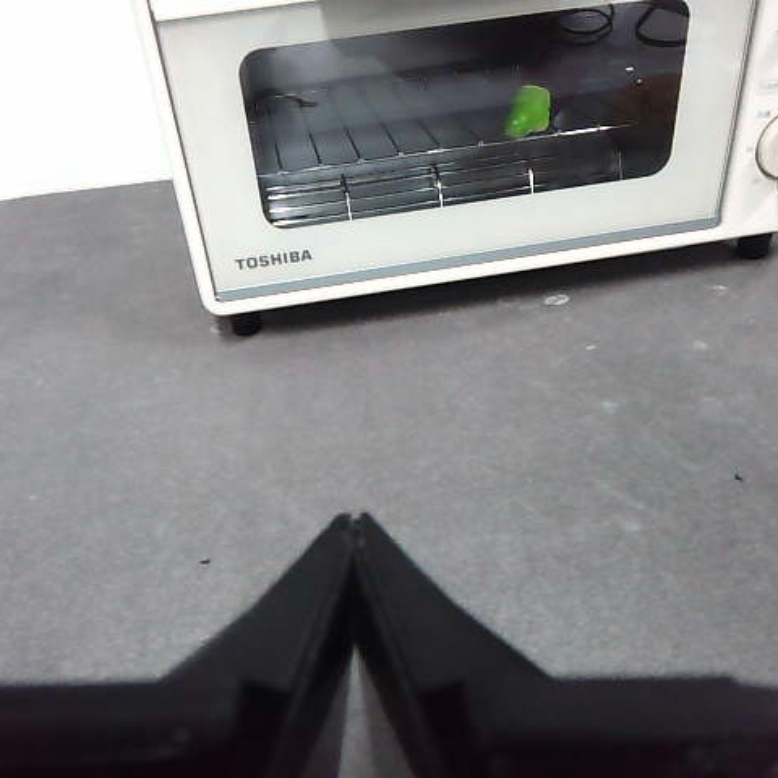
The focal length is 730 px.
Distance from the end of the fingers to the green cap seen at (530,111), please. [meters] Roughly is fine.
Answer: 0.32 m.
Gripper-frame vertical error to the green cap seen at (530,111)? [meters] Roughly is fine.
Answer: Up: 0.07 m.
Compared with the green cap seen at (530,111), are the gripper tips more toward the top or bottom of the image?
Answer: Bottom.
